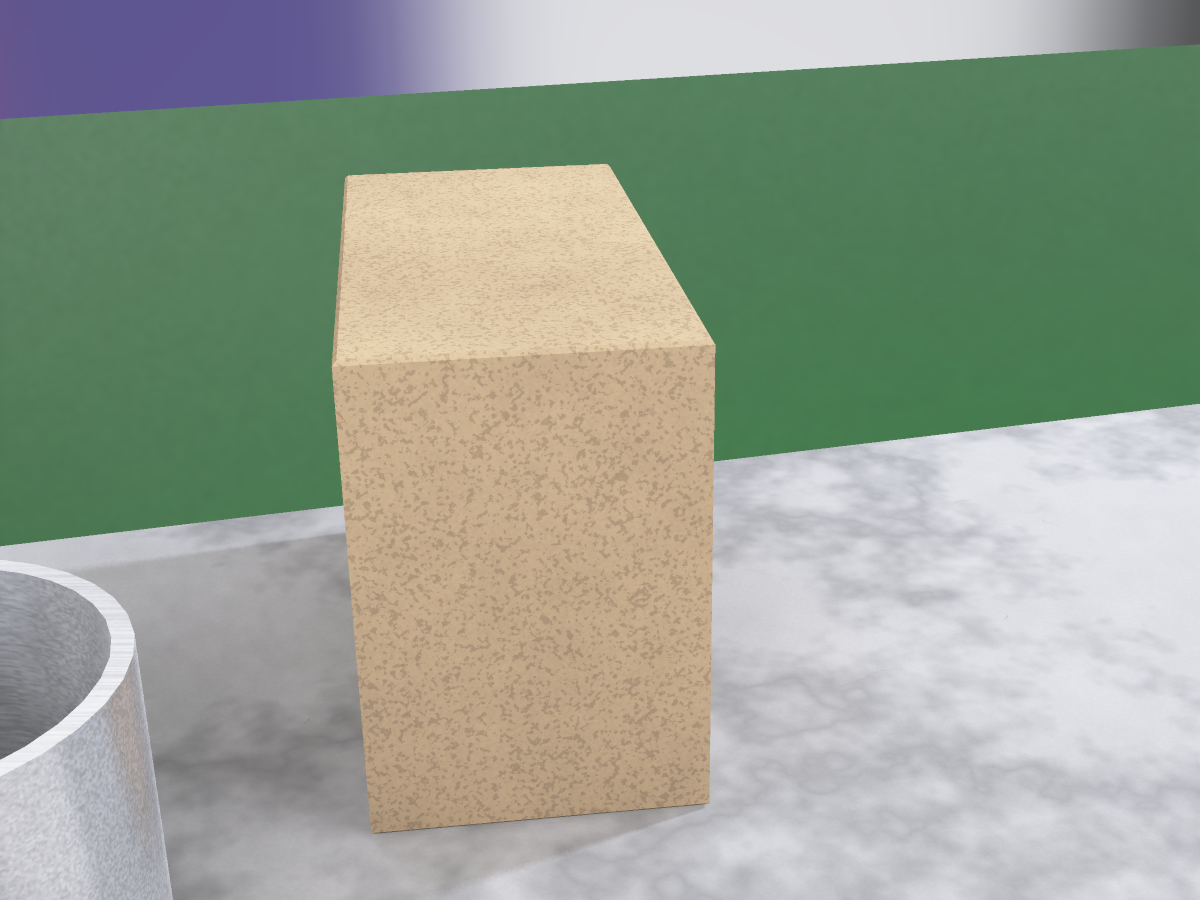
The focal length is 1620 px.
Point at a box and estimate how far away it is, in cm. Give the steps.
Location: (523, 498)
Edge pixels: (344, 506), (713, 474)
Size in the image = sqrt((713 - 344)^2 + (506 - 474)^2) = 370 px
Real size: about 6.3 cm
Depth = focal length * real size / size in the image = 1620 * 6.3 / 370 = 27.6 cm
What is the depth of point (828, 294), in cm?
275.9
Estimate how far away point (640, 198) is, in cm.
338.8
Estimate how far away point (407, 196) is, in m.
0.365
